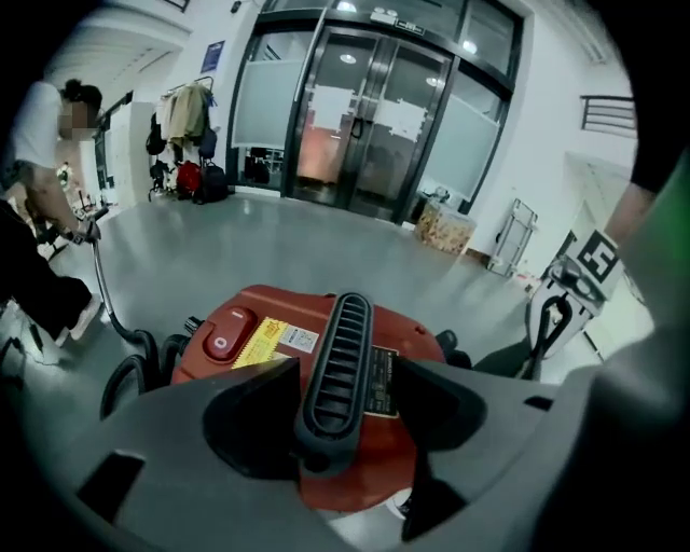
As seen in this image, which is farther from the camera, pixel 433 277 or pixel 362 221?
pixel 362 221

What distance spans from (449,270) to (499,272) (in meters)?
1.494

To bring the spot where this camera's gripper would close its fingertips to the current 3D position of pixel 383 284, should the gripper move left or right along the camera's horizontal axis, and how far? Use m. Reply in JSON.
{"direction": "right", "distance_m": 0.220}

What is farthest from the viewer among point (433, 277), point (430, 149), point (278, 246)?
point (430, 149)

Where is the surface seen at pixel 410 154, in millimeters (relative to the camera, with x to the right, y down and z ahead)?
(766, -1546, 1696)

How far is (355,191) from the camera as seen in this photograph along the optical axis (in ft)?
6.721

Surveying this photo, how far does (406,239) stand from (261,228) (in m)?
1.592

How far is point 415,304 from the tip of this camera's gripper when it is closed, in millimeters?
984

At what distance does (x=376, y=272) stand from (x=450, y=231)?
135.0 centimetres

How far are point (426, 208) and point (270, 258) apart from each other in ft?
6.384

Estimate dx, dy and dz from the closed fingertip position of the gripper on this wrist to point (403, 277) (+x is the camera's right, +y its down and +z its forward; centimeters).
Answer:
(40.9, -5.0, 110.1)

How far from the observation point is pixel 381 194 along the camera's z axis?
6.738ft

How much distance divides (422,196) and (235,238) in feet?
7.485

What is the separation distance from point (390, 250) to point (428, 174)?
1.356 meters

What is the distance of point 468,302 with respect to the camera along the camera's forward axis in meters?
1.179

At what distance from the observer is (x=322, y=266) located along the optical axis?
3.487ft

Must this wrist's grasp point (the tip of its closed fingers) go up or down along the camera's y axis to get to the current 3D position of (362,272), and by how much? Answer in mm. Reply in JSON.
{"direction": "up", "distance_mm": 88}

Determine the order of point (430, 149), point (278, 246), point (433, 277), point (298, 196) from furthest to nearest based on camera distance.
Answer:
1. point (298, 196)
2. point (430, 149)
3. point (433, 277)
4. point (278, 246)

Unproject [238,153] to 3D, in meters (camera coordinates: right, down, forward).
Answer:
(-1.572, -1.764, 1.721)

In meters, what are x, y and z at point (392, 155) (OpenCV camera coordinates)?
(0.548, -1.529, 1.732)

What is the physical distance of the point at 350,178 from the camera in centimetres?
195.0

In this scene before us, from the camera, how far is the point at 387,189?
6.558ft

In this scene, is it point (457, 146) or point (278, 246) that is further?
point (457, 146)

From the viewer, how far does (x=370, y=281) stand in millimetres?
1064

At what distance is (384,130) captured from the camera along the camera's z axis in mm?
1556

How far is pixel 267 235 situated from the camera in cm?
120.6

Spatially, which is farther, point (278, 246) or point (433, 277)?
point (433, 277)
